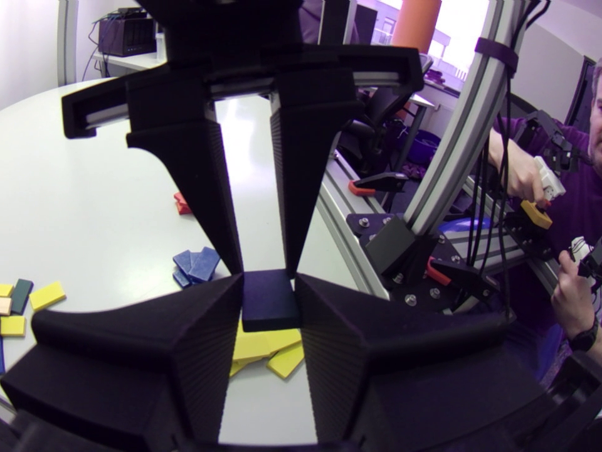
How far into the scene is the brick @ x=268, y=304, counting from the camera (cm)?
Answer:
About 10.6 centimetres.
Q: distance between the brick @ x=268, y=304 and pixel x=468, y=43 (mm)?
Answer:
About 4539 millimetres apart.
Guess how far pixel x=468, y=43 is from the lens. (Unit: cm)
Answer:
Maybe 292.6 centimetres.
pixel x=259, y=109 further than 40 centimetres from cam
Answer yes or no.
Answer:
Yes.
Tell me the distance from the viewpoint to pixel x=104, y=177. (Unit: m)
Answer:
I'd say 0.357 metres.
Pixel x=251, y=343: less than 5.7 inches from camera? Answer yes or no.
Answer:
No.
